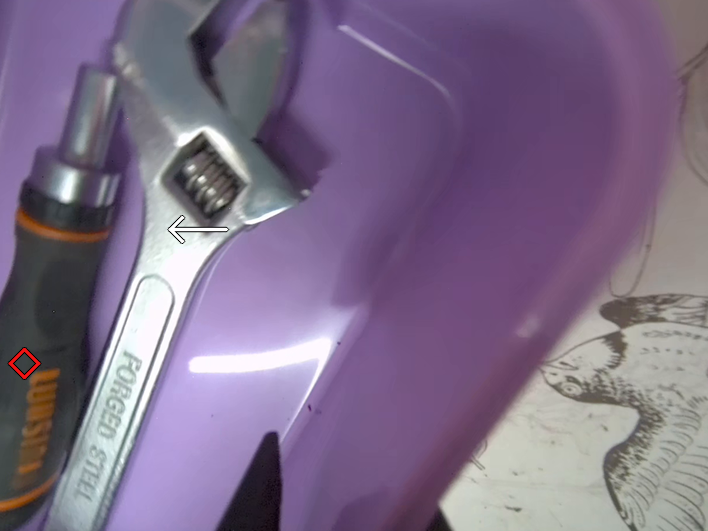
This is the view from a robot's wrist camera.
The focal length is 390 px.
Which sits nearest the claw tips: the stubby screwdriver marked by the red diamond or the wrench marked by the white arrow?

The wrench.

